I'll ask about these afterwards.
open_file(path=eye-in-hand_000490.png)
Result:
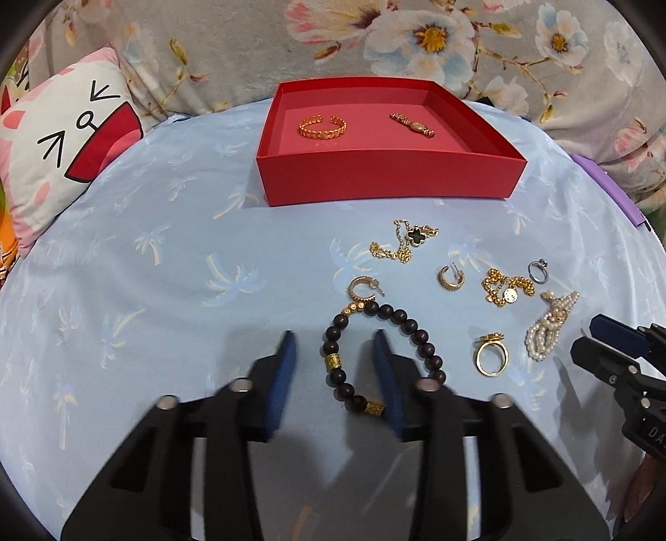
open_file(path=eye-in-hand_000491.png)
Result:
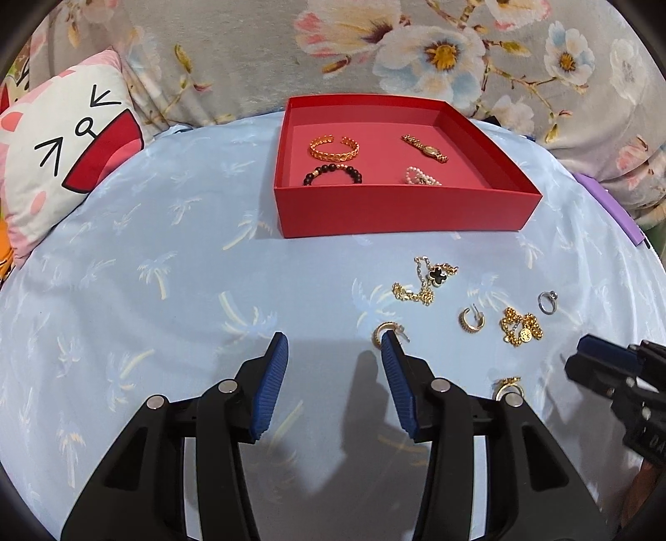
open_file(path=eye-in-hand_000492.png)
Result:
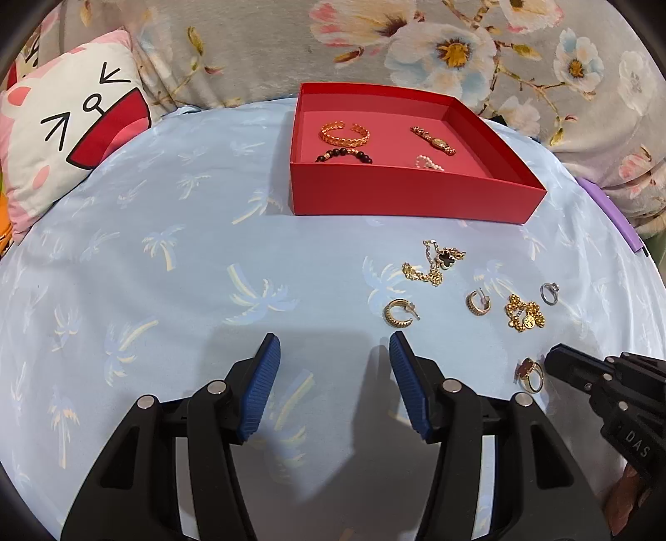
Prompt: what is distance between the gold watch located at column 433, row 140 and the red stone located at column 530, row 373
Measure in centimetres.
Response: 28.9 centimetres

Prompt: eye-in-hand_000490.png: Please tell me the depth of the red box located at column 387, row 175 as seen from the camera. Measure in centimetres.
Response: 18.8 centimetres

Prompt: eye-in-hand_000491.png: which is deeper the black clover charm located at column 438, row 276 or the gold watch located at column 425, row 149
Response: The gold watch

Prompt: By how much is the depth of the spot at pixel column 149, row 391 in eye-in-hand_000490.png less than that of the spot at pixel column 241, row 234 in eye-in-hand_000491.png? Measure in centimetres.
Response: 9.9 centimetres

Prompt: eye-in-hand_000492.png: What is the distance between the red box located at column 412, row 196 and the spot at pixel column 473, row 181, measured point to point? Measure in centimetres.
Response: 5.4 centimetres

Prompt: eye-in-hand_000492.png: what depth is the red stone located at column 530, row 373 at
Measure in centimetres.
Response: 11.2 centimetres

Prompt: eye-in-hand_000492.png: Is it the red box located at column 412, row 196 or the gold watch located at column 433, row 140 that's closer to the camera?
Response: The red box

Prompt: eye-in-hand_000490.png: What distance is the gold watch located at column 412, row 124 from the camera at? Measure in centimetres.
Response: 28.4 centimetres

